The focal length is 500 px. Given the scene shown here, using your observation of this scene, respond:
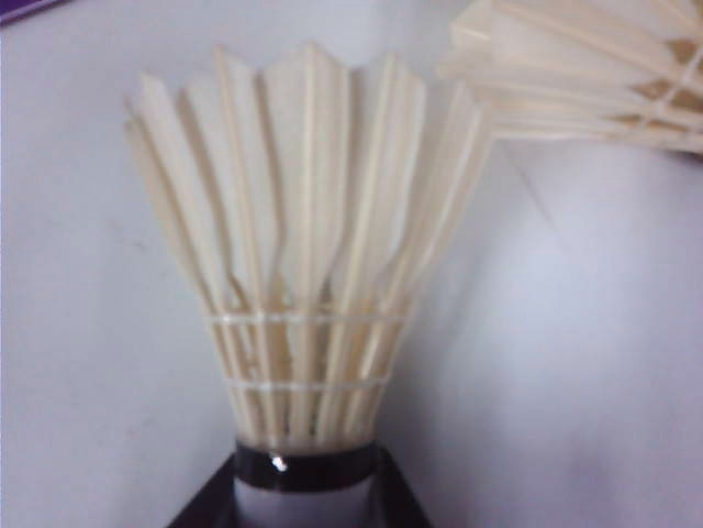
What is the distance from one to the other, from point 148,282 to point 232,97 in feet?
0.21

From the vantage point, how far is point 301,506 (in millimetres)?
79

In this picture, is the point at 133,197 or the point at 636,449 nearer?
the point at 636,449

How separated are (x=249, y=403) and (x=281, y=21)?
0.10m

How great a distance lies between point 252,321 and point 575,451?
7.3 centimetres

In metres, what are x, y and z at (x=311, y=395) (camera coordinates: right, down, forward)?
(-0.008, 0.020, 0.079)

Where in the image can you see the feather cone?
(308, 242)

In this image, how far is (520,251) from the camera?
11.5 centimetres

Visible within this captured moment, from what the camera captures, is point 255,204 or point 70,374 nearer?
point 255,204

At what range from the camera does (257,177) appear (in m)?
0.07

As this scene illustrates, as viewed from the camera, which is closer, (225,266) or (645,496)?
(225,266)

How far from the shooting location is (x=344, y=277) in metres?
0.08

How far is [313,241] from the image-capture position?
7.4cm

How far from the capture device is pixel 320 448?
0.08m

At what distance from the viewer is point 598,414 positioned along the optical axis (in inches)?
4.15

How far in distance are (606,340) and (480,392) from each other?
0.03 m

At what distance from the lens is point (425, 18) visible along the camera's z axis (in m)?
0.13

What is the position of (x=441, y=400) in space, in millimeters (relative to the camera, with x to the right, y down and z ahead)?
(17, 29, 108)
